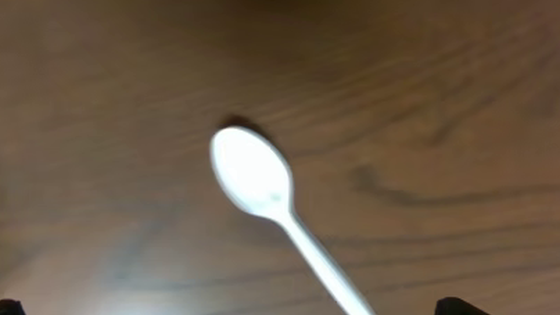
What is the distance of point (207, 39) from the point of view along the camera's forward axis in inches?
11.37

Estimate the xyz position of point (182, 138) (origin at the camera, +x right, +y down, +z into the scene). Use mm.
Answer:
(-63, -12, 286)

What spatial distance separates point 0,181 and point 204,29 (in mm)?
165

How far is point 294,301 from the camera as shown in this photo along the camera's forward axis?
29.3 cm

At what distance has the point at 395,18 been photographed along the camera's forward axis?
1.000ft

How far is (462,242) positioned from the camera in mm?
307

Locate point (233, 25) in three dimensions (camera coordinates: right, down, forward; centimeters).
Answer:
(-3.1, -8.5, 29.1)

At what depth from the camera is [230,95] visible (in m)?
0.290

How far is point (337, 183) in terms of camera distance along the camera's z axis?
0.976 ft

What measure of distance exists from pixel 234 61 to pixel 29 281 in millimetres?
195

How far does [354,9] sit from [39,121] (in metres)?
0.216

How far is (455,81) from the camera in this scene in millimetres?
309

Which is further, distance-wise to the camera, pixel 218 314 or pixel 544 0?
pixel 544 0

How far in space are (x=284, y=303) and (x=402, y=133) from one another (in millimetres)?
133

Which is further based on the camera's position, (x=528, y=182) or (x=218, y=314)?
(x=528, y=182)

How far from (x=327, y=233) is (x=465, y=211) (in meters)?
0.090

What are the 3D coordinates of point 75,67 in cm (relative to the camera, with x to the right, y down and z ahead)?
(-13.2, -5.8, 27.8)

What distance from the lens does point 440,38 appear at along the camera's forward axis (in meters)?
0.308

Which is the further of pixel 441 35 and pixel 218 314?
pixel 441 35

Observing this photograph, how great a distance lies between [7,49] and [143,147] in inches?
4.29

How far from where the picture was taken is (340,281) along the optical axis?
29.6cm
